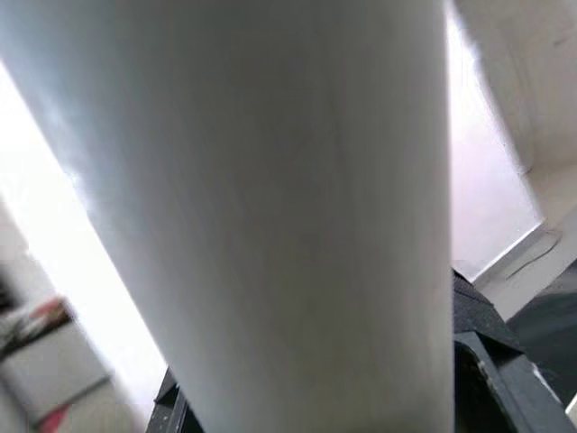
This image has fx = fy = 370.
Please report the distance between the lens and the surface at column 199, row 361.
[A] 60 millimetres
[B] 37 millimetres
[A]
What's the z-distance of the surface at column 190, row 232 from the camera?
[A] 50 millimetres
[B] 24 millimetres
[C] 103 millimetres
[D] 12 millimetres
[A]
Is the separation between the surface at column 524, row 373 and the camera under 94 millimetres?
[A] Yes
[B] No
[A]
